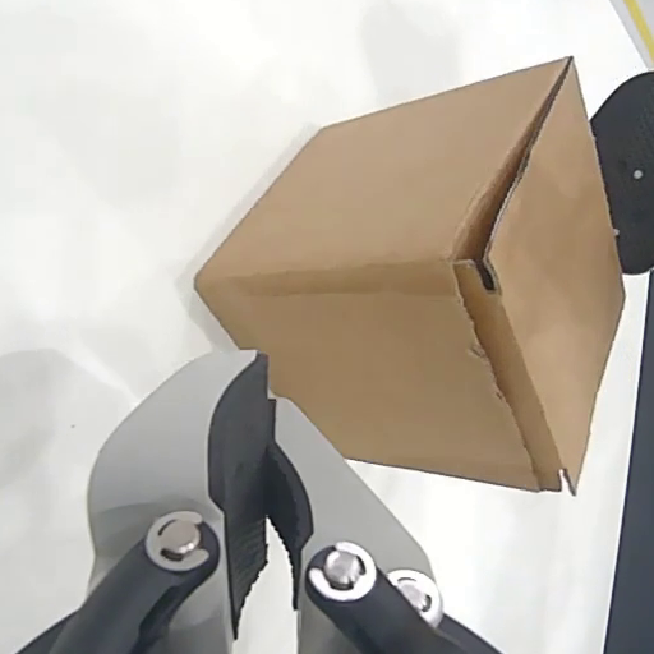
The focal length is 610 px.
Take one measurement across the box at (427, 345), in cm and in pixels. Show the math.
Real size ≈ 10.9 cm
Edge pixels: (369, 114), (460, 476)
Size in the image = √((460 - 369)² + (476 - 114)²) = 373 px
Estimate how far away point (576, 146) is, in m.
0.150
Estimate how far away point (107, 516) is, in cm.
8.4
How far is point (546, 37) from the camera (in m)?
0.330
